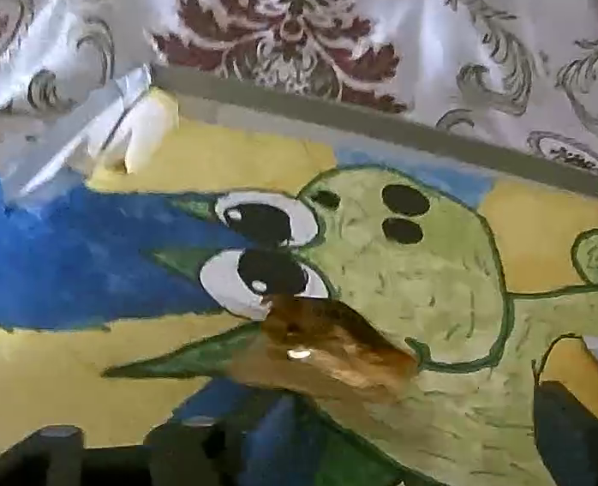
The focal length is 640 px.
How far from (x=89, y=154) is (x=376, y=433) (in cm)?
19.2

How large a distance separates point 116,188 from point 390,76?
0.204 metres

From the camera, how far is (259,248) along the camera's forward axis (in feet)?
0.950

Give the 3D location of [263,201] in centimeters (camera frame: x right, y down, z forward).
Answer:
(-1.8, -2.1, 31.7)

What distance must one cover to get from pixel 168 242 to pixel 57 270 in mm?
53

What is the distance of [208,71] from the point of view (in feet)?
1.227

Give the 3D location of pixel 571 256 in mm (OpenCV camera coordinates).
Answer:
(140, 7, 311)

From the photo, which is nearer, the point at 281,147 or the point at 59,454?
the point at 59,454

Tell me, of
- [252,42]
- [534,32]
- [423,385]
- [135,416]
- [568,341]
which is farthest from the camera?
[534,32]

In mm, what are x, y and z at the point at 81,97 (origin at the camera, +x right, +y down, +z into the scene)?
(-124, -80, 340)

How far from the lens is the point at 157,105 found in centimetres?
34.4

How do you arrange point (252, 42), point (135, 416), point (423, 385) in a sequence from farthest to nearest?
point (252, 42) > point (423, 385) > point (135, 416)

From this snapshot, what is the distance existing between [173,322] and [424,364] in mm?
100

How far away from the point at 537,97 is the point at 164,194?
0.277 m

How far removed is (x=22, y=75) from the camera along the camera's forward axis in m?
0.327

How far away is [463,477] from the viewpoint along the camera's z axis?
0.676 ft

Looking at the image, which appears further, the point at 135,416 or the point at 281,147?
the point at 281,147

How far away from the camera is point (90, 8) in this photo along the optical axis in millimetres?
359

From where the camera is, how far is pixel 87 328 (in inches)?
9.33

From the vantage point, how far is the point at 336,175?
0.337 m

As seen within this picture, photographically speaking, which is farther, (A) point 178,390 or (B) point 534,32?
(B) point 534,32

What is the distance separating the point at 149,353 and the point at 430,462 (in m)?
0.109

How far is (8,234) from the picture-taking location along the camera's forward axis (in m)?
0.242
